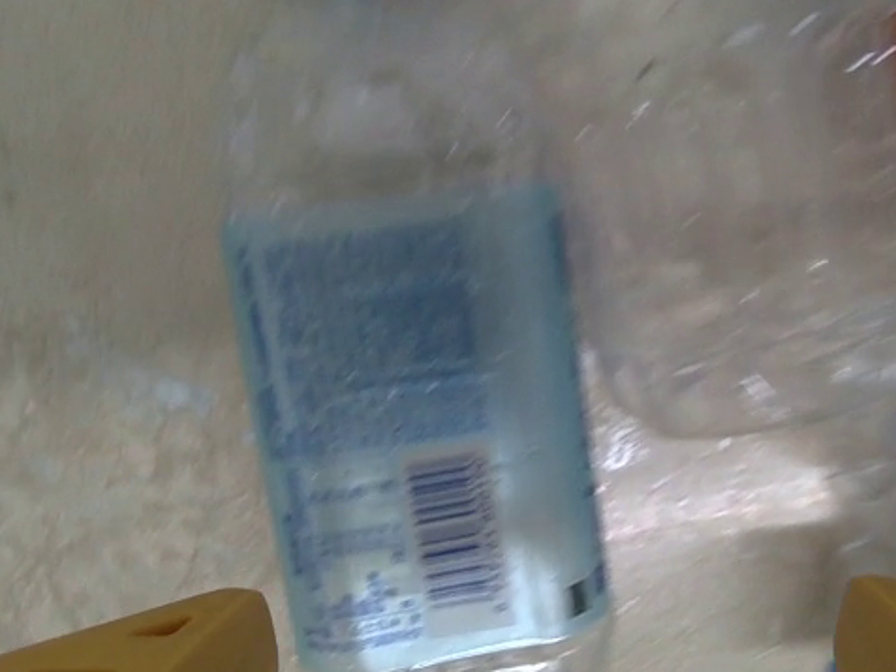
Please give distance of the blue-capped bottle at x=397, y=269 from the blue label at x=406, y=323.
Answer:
Roughly 0.008 m.
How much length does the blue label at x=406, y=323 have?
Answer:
Roughly 0.073 m.
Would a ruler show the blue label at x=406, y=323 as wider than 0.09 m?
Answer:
No.
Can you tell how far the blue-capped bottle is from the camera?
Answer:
0.108 m or so.
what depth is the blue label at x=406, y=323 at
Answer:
Somewhere near 0.109 m.
